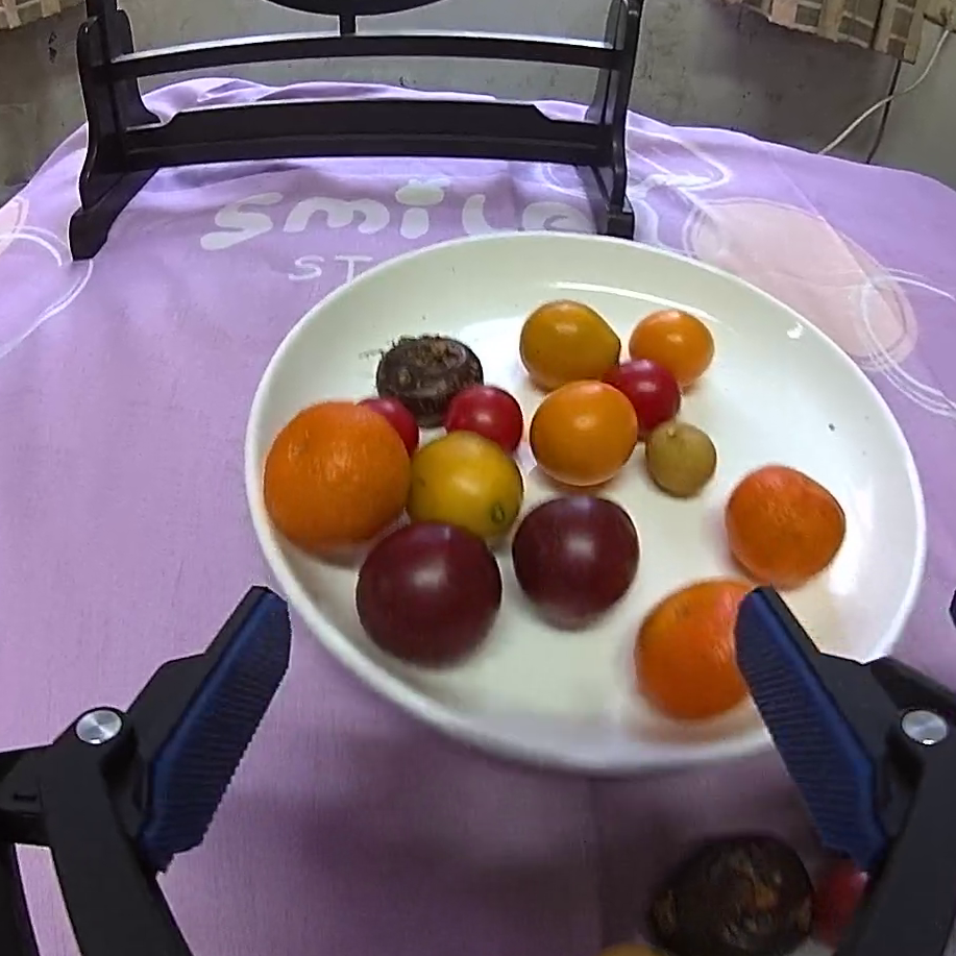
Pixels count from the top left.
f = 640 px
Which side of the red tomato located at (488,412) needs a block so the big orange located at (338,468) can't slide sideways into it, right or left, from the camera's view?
left
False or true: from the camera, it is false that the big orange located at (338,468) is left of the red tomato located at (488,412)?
false
